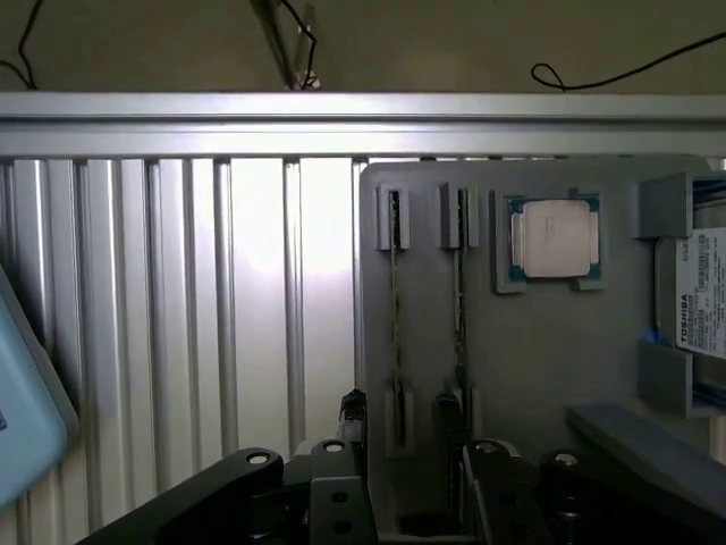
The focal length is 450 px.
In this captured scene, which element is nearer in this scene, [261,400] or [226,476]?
[226,476]

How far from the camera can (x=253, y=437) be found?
0.260 metres

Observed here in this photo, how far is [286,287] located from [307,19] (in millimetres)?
1029

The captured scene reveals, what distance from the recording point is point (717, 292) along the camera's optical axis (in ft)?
0.686

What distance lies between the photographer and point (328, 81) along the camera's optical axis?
1.075m

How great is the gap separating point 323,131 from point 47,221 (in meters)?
0.165

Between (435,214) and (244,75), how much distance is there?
3.301 ft

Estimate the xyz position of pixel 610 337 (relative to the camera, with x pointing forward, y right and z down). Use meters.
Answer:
(0.258, 0.145, 0.035)

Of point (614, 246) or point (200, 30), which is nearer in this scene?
point (614, 246)

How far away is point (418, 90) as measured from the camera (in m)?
1.085

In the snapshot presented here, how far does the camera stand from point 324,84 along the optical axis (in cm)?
107.4

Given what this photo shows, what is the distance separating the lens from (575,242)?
242 millimetres

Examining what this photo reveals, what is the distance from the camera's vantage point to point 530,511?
8.1 centimetres

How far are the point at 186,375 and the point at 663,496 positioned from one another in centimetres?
23.4

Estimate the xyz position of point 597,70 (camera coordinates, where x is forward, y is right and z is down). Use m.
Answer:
(1.107, 0.589, -0.518)

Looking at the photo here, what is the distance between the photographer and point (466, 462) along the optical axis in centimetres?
10.4

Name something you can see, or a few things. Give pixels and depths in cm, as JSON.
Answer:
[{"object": "ram", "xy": [394, 301], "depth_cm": 24.8}]
